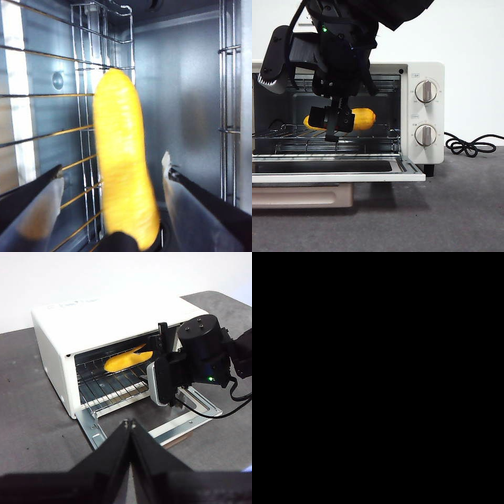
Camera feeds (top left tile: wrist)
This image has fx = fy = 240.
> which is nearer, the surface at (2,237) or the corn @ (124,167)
the surface at (2,237)
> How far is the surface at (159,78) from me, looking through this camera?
33.8 centimetres
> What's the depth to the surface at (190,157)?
33.8 centimetres
